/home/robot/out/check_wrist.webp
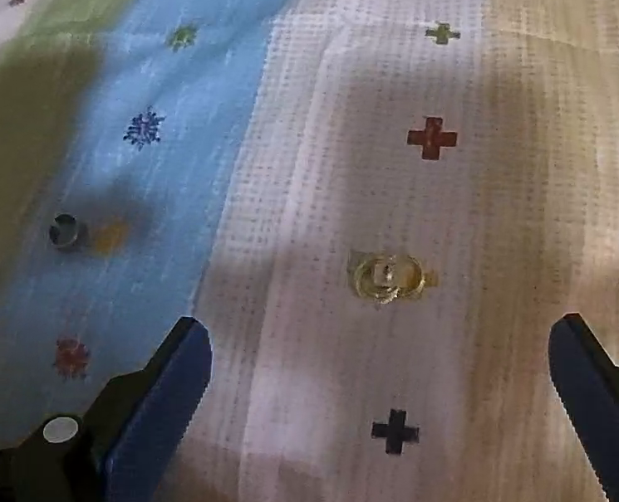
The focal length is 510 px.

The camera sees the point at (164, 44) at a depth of 0.26 metres.
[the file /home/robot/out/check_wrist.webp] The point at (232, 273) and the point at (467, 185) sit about 0.10 metres from each other.
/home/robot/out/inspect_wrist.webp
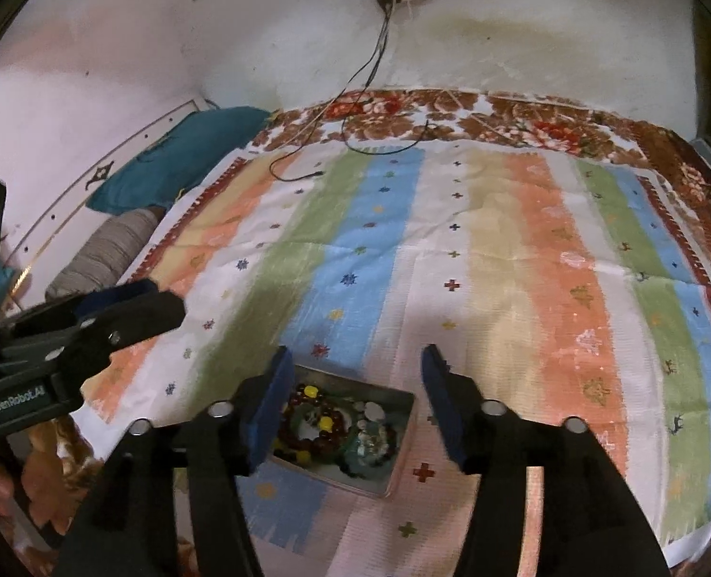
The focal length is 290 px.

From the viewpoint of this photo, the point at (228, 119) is 0.84 metres away.
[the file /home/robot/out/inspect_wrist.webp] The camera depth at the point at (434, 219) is 0.46 metres.
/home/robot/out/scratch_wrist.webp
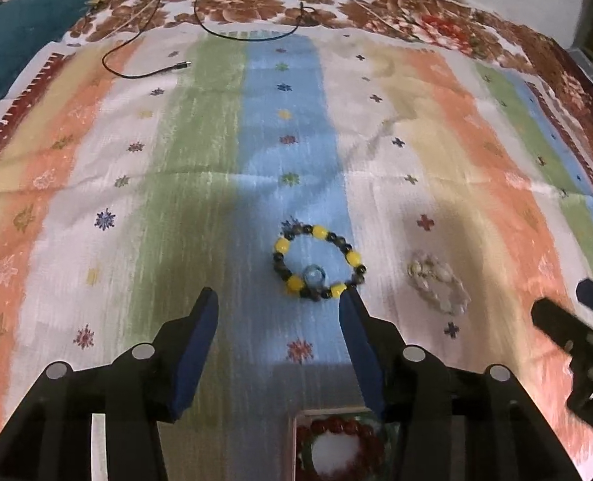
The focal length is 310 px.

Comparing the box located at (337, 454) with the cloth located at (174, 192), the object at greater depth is the cloth.
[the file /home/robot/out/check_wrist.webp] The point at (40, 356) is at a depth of 0.21 metres.
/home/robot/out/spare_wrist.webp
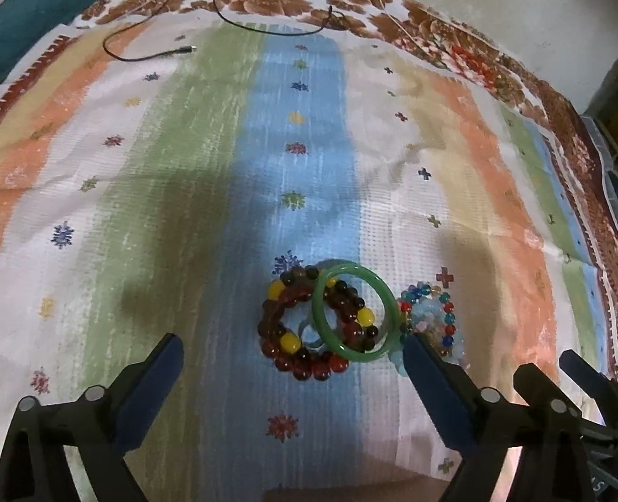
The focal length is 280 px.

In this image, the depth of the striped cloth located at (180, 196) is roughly 0.21 metres.
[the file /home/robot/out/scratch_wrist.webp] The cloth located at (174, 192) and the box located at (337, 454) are 0.28 metres apart.
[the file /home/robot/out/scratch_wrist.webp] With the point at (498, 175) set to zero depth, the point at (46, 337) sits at -0.16 metres.
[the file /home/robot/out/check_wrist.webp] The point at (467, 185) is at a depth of 0.19 metres.
